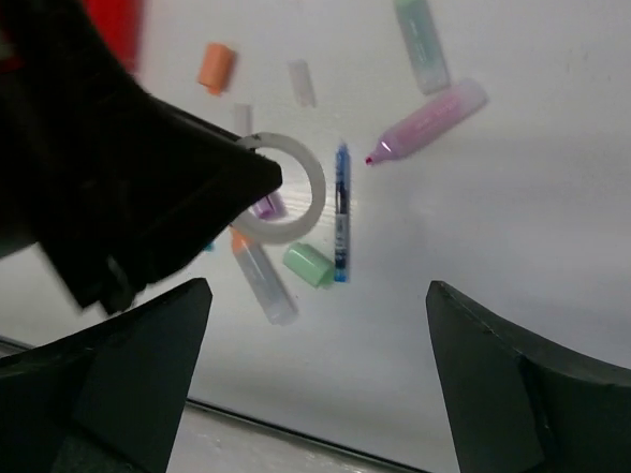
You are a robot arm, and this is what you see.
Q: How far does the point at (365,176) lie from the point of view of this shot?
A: about 35.6 cm
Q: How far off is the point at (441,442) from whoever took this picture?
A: about 32.7 cm
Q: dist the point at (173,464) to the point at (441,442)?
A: about 26.0 cm
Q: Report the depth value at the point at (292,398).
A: about 37.5 cm
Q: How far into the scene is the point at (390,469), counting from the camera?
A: about 34.0 cm
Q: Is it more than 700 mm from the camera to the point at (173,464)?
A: no
